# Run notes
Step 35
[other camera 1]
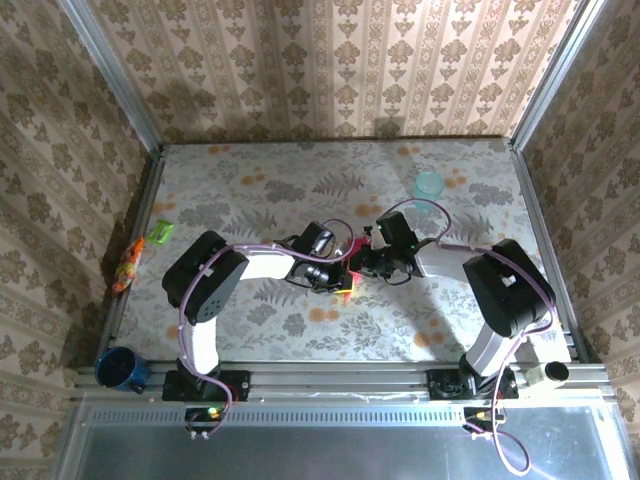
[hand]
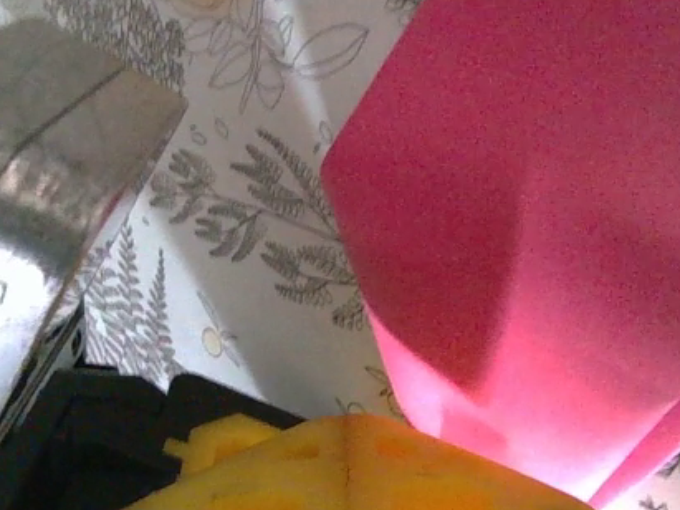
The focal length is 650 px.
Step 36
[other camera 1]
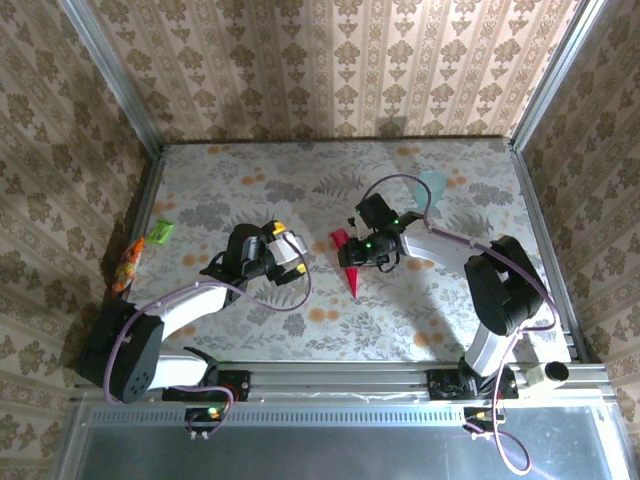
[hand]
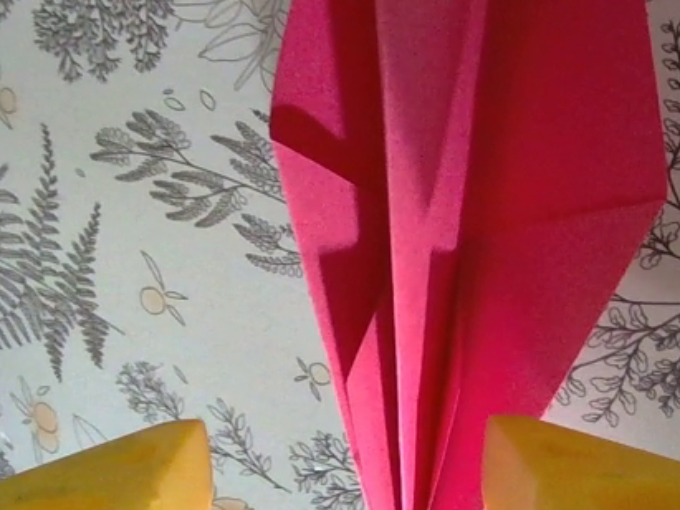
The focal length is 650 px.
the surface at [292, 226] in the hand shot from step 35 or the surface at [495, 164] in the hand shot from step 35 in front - The surface at [495, 164] in the hand shot from step 35.
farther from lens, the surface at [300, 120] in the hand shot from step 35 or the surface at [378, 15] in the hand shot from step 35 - The surface at [300, 120] in the hand shot from step 35.
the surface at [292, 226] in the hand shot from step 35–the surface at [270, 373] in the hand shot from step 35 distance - 4.0 cm.
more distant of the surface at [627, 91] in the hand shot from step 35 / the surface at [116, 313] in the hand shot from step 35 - The surface at [116, 313] in the hand shot from step 35.
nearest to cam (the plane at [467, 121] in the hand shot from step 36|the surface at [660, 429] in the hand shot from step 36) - The plane at [467, 121] in the hand shot from step 36.
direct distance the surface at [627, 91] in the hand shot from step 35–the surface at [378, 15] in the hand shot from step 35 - 4.7 cm.
